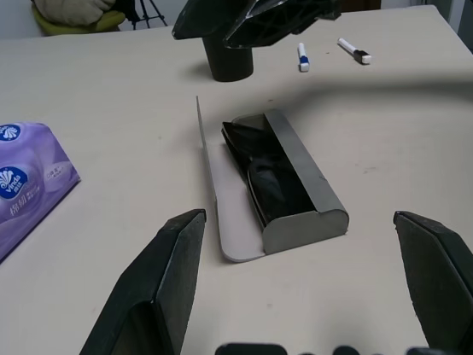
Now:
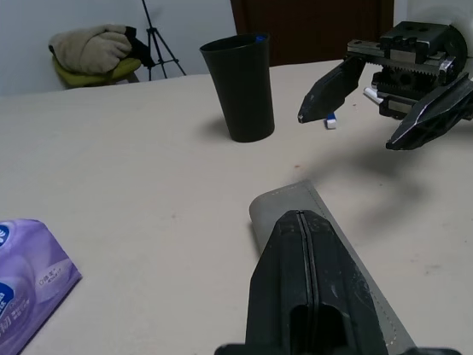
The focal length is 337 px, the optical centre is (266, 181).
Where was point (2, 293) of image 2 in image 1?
[18, 176]
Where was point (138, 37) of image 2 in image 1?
out of view
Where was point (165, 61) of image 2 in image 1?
[150, 17]
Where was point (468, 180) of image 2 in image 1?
[412, 109]
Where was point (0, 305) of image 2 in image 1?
[17, 184]
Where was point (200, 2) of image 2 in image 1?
out of view
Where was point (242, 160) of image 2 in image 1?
[222, 95]
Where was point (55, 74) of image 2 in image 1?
[36, 24]
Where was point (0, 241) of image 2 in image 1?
[13, 135]
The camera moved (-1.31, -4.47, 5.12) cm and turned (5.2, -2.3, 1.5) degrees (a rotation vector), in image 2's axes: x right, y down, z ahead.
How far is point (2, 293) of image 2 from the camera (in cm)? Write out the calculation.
In image 1: (18, 176)
Lens distortion: small
With the camera's turn undone = (18, 176) rotated by (-5.2, 2.3, -1.5) degrees = (38, 213)
Shift in y = 213 − 293 = -80 px
Pixels from centre = 213 − 181 = 32 px
Depth = (focal length × move down − pixels from centre × move ahead) ÷ shift = (337 × (-4.47) − 32 × 5.12) ÷ (-80) = (-1506.39 − 163.84) ÷ (-80) = -1670.23 ÷ (-80) = 20.9 cm
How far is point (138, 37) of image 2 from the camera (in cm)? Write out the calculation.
In image 1: out of view, so can't triangulate
Depth ≈ 217.3 cm
